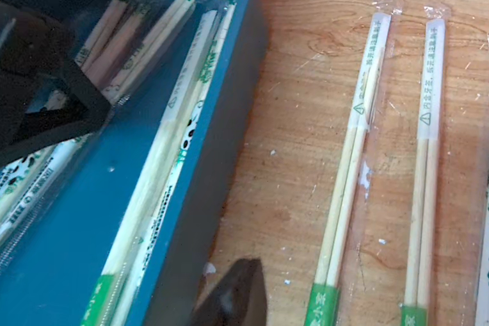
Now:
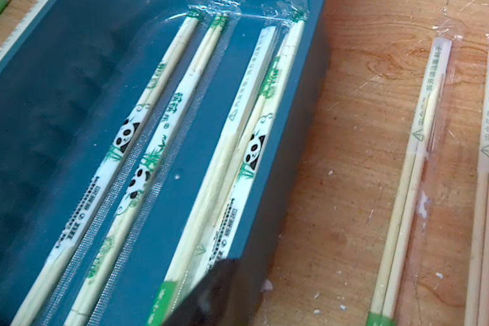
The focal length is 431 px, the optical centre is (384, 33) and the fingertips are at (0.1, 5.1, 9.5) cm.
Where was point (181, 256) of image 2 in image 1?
[119, 248]
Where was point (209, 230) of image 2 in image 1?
[147, 220]
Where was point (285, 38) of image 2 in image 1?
[223, 22]
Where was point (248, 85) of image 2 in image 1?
[189, 71]
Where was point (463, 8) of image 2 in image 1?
out of view
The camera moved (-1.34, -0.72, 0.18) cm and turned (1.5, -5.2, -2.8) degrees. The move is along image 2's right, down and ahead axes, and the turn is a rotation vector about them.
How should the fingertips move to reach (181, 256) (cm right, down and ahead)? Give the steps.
Same point in image 1: (119, 248)
Lens distortion: small
Without the rotation = (119, 248) rotated by (-1.5, 5.2, 2.8) degrees = (157, 239)
Disparity in x = 157 - 181 = -24 px
Pixels from centre = 157 - 384 = -227 px
Depth = (focal length * move right - pixels from centre * move ahead) / disparity = (431 * (-1.34) - (-227) * 0.18) / (-24) = (-577.54 - (-40.86)) / (-24) = -536.68 / (-24) = 22.4 cm
Right of the camera: about -10.6 cm
Down from the camera: about 10.8 cm
Offset = (right, down, depth) - fingertips = (-10.6, 10.8, 22.4) - (0.1, 5.1, 9.5) = (-10.7, 5.7, 12.9) cm
Between the fingers? no
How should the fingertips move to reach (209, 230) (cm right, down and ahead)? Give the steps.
Same point in image 1: (147, 220)
Lens distortion: small
Without the rotation = (147, 220) rotated by (-1.5, 5.2, 2.8) degrees = (185, 214)
Disparity in x = 185 - 209 = -24 px
Pixels from centre = 185 - 384 = -199 px
Depth = (focal length * move right - pixels from centre * move ahead) / disparity = (431 * (-1.34) - (-199) * 0.18) / (-24) = (-577.54 - (-35.82)) / (-24) = -541.72 / (-24) = 22.6 cm
Right of the camera: about -9.2 cm
Down from the camera: about 9.7 cm
Offset = (right, down, depth) - fingertips = (-9.2, 9.7, 22.6) - (0.1, 5.1, 9.5) = (-9.3, 4.6, 13.1) cm
Between the fingers? no
